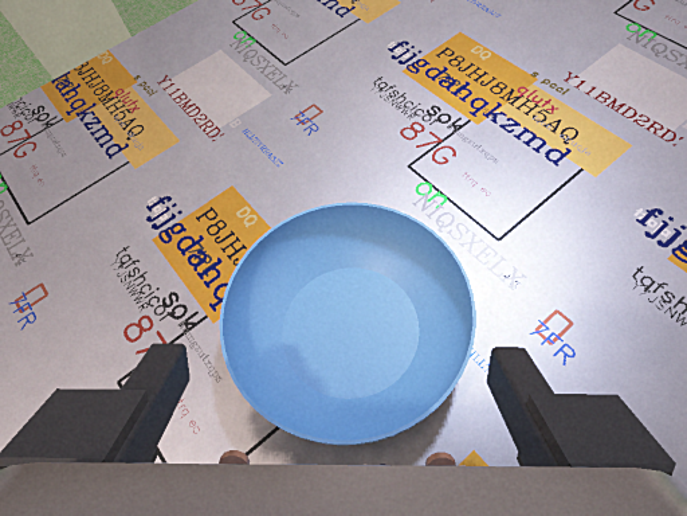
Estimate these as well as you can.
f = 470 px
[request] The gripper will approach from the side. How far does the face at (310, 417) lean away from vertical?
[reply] 51°
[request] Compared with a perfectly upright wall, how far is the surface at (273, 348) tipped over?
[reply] 62°
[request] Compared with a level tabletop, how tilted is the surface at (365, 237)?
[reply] 43°
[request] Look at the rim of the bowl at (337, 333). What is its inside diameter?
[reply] 3.4 inches
